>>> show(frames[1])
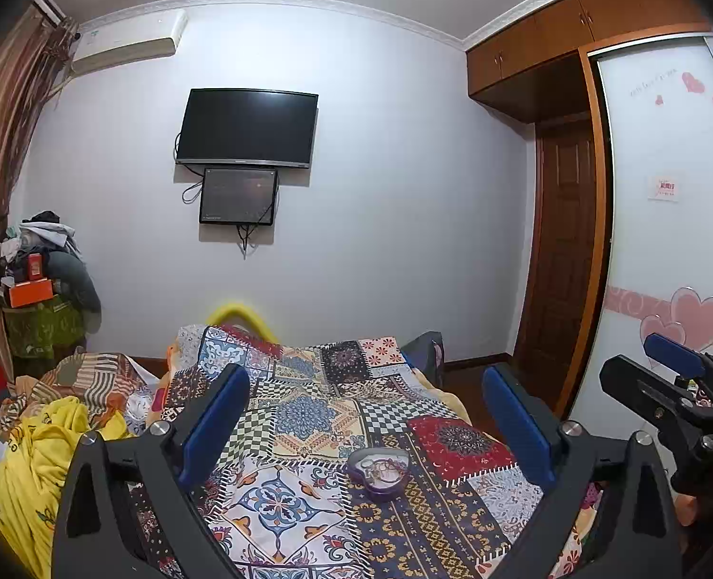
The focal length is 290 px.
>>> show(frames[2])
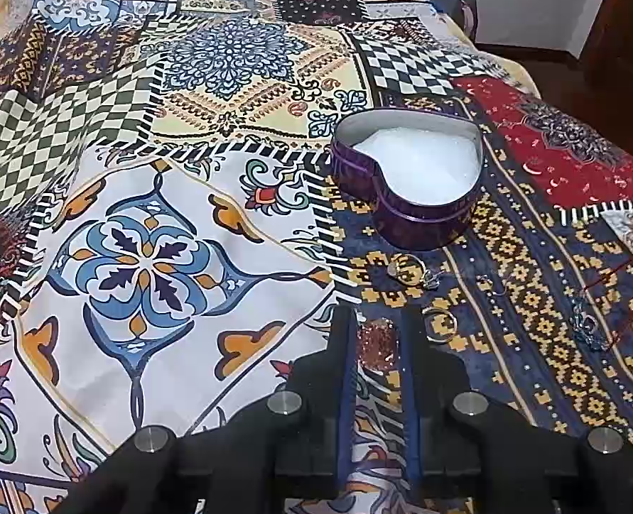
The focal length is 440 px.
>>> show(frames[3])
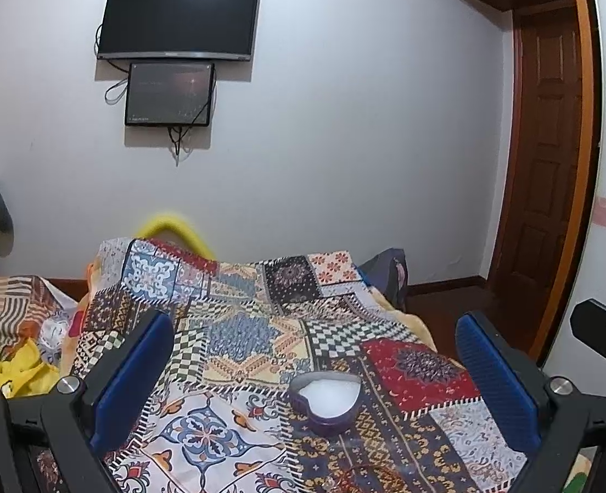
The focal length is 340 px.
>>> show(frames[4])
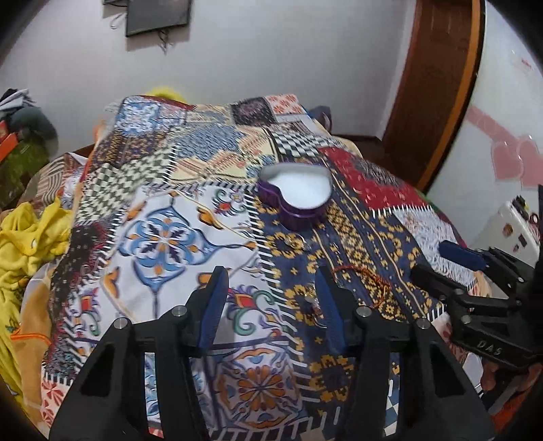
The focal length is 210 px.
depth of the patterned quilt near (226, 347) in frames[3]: 52.5 cm.
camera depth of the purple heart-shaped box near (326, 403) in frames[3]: 40.0 cm.
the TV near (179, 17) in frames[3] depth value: 118.0 cm.
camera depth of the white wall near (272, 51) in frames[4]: 108.6 cm.
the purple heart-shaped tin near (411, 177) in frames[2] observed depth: 25.4 cm.
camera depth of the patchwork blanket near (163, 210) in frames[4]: 21.0 cm.
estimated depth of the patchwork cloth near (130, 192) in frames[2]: 22.5 cm.
